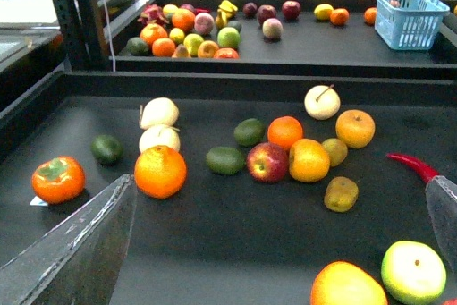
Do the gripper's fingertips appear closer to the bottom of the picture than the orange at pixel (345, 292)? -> No.
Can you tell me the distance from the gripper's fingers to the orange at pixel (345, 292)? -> ~41.4 cm.
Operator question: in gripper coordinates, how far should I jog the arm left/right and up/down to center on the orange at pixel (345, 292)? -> 11.1 cm to the right, 34.9 cm down.
